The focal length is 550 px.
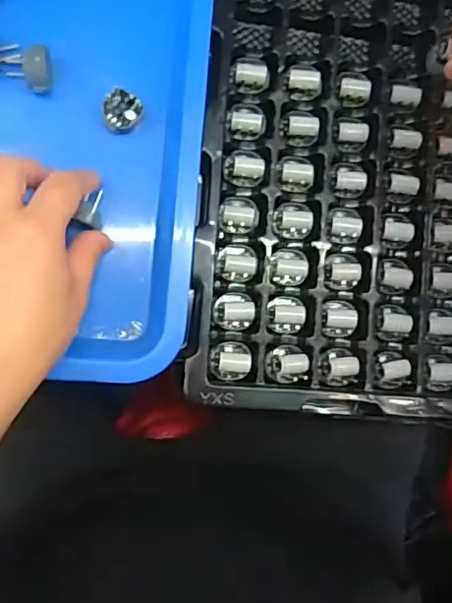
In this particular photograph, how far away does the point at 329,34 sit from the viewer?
377 mm

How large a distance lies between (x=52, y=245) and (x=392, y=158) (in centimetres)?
24.2

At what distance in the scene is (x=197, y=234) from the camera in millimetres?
357

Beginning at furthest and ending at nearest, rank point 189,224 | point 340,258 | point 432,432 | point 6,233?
point 432,432
point 340,258
point 189,224
point 6,233

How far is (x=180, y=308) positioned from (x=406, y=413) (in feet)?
0.55

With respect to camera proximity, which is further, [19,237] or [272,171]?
[272,171]

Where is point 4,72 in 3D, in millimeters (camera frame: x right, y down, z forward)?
(-148, -154, 360)

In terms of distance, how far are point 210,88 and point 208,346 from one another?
6.67 inches

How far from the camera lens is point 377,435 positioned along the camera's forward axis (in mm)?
526

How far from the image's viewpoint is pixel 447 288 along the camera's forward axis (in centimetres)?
38.8

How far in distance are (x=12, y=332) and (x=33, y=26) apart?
228mm

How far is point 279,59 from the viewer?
1.196 ft

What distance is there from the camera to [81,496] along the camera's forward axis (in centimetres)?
43.0

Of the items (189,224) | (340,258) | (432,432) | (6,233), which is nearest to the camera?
(6,233)

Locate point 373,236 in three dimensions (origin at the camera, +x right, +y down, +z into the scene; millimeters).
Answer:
(103, -46, 378)

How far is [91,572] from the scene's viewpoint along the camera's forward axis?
346 mm

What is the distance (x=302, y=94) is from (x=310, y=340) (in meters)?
0.17

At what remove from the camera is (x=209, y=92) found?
0.35 m

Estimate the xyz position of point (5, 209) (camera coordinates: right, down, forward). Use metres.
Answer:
(-0.121, -0.051, 0.298)

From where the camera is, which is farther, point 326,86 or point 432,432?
point 432,432

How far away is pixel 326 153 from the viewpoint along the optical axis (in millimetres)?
370

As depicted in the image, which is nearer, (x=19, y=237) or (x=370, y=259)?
(x=19, y=237)

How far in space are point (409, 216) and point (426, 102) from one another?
0.08 metres
